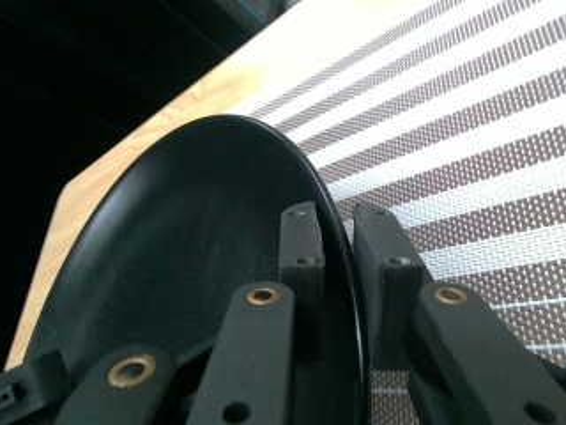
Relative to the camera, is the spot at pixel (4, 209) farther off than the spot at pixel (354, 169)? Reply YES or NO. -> YES.
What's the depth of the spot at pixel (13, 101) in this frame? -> 1120 millimetres.
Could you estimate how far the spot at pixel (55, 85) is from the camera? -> 1203 millimetres.
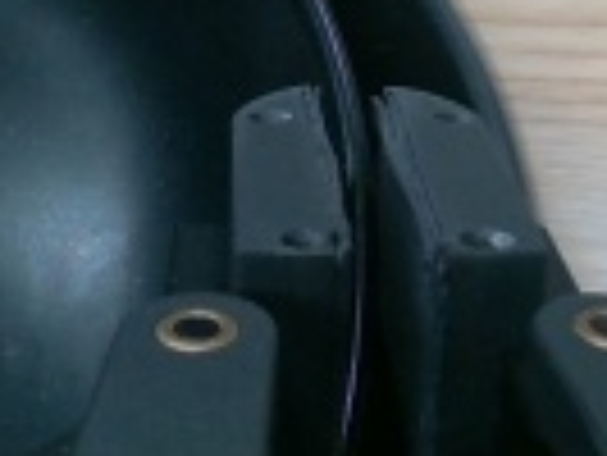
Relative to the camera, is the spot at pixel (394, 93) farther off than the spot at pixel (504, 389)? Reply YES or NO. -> YES.
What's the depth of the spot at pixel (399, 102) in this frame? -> 97 millimetres.
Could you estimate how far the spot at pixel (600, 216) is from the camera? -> 150 millimetres.
